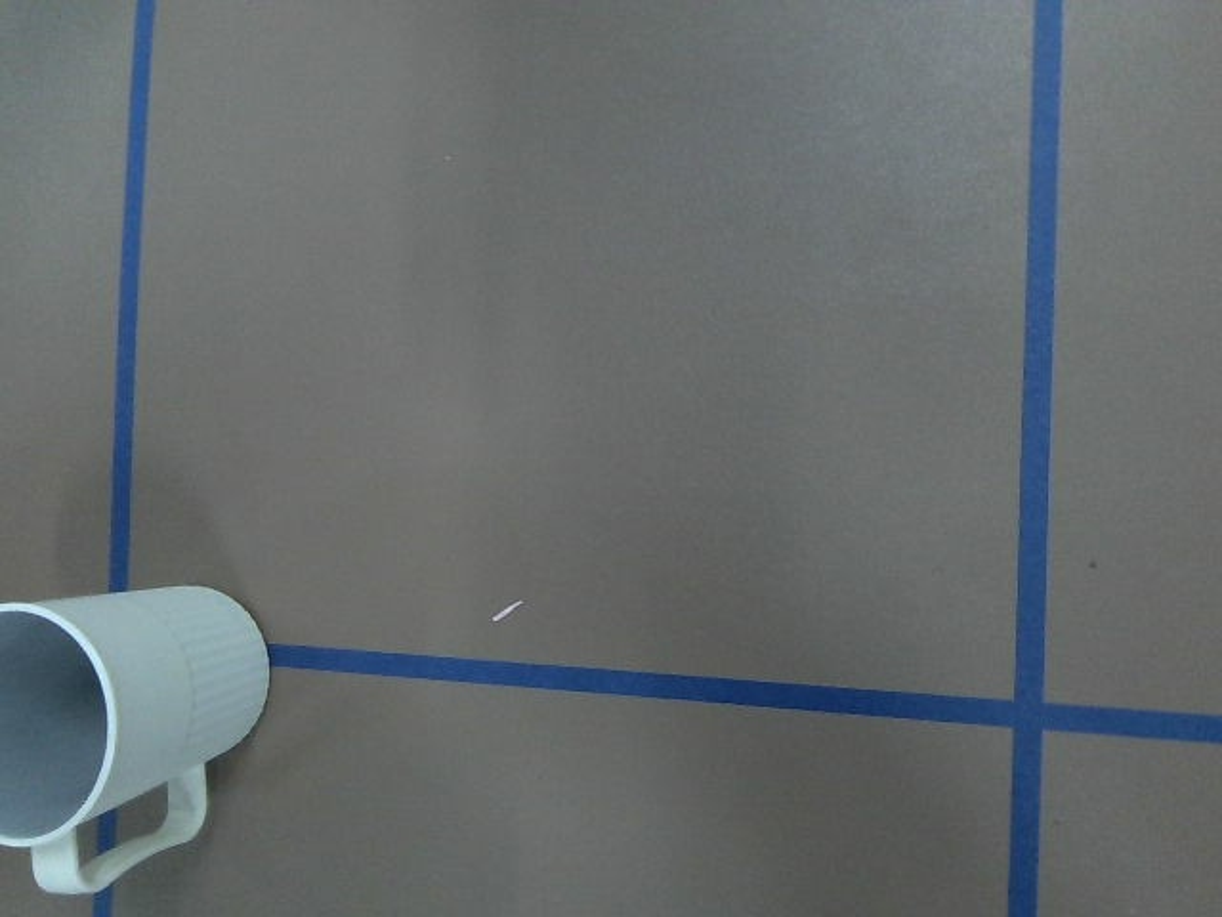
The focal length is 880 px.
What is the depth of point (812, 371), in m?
0.350
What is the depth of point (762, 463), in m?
0.352
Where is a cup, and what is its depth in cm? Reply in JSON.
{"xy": [128, 688], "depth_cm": 30.5}
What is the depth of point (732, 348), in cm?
35.7
